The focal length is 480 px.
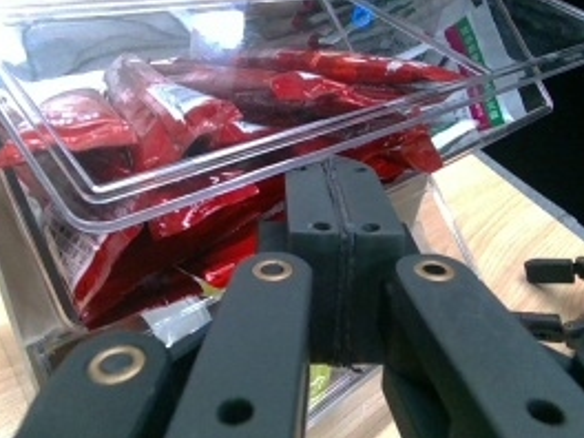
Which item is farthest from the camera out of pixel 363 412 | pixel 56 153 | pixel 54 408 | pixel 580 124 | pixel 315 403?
pixel 580 124

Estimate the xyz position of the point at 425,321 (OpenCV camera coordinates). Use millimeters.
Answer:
(18, 14, 66)

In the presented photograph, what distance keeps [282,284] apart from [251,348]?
0.050 ft

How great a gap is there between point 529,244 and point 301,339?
1.684 ft

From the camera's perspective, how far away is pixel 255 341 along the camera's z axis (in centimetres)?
6.2

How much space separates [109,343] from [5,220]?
9.7 cm

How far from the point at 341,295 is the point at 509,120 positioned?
189mm

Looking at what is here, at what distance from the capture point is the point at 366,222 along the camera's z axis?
91 mm

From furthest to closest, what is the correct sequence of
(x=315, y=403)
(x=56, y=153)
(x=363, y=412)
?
(x=363, y=412)
(x=315, y=403)
(x=56, y=153)

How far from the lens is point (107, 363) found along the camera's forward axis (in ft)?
0.20

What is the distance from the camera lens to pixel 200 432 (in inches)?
1.91

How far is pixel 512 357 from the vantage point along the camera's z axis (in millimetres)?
58

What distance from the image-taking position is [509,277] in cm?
46.6

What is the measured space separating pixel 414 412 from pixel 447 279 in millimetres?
21

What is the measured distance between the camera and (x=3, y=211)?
0.447ft

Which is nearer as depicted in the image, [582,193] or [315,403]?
[315,403]

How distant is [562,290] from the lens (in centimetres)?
47.2

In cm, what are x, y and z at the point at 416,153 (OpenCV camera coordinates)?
(4.5, -2.4, 17.2)

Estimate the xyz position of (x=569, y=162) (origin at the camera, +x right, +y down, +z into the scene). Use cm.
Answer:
(69.8, -14.2, 119.4)

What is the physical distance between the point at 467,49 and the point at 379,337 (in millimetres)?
196

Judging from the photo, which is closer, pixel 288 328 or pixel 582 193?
pixel 288 328

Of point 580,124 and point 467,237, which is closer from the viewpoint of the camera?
point 467,237

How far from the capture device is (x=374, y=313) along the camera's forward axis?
91 millimetres
